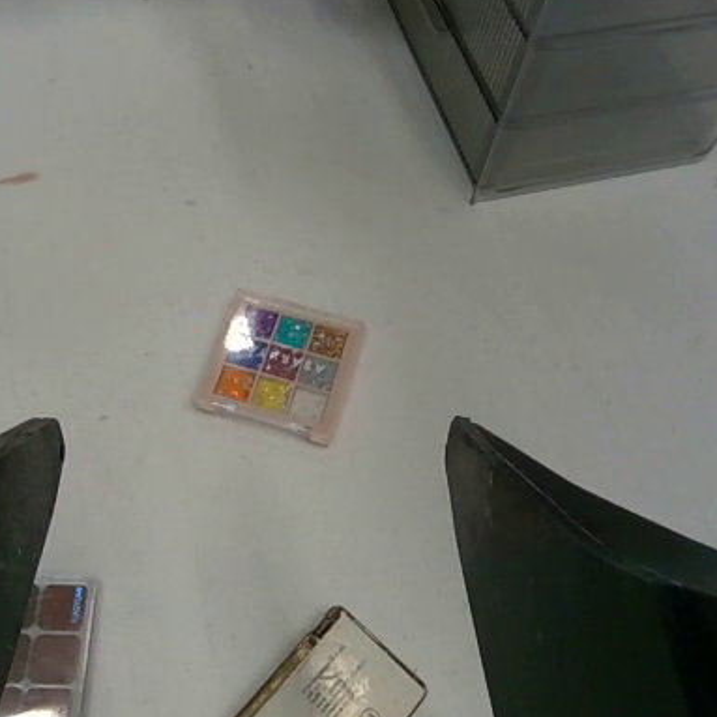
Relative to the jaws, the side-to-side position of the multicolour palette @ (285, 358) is 6mm right.
